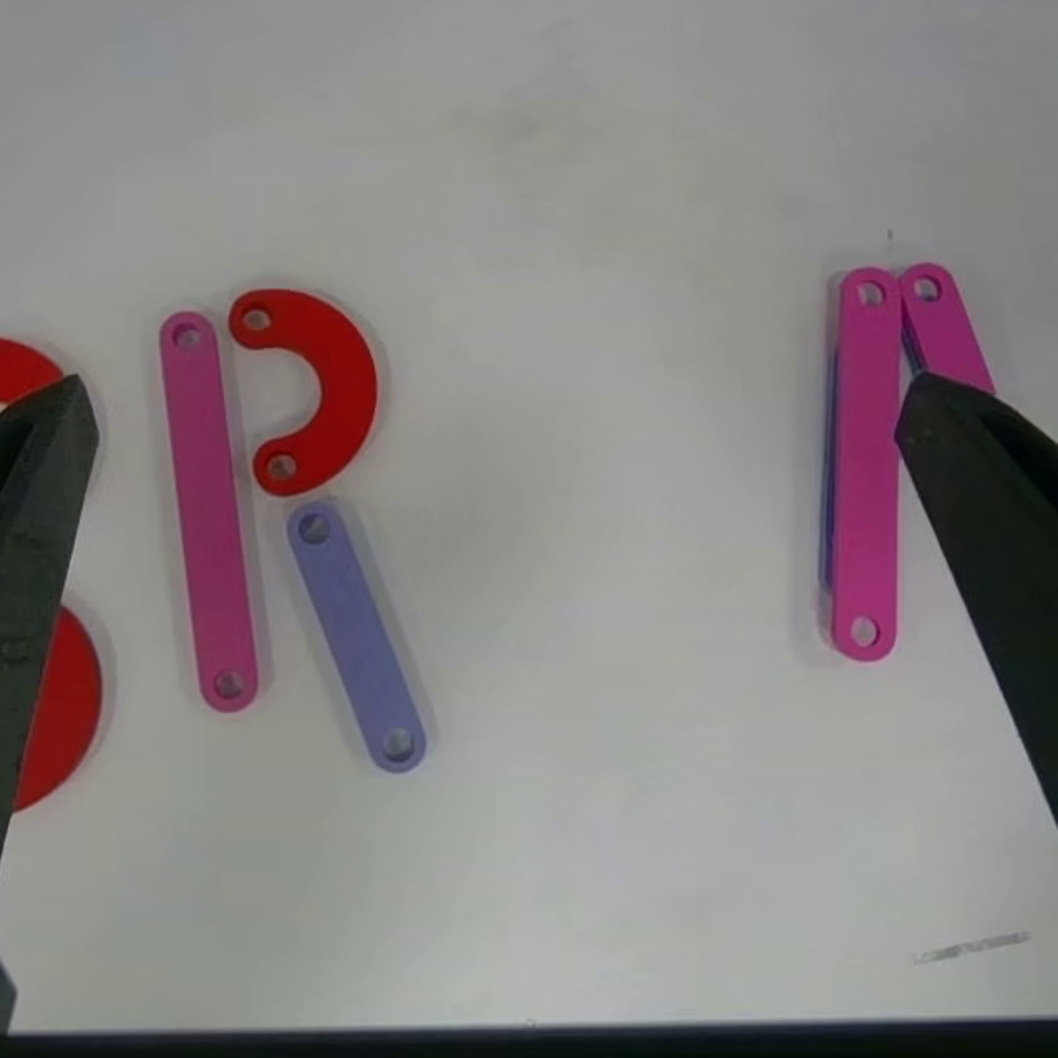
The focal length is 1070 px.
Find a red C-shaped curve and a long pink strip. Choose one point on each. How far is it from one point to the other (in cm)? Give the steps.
Red C-shaped curve: at (291, 322), depth: about 35.7 cm
Long pink strip: at (866, 363), depth: about 35.3 cm
Gap across the image: about 19.1 cm
Depth gap = 35.7 - 35.3 = 0.4 cm
Distance = sqrt(gap across the image^2 + depth gap^2) = sqrt(19.1^2 + 0.4^2) = 19.1 cm
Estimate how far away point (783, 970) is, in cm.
31.9
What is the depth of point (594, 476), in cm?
35.1
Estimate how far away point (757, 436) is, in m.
0.356
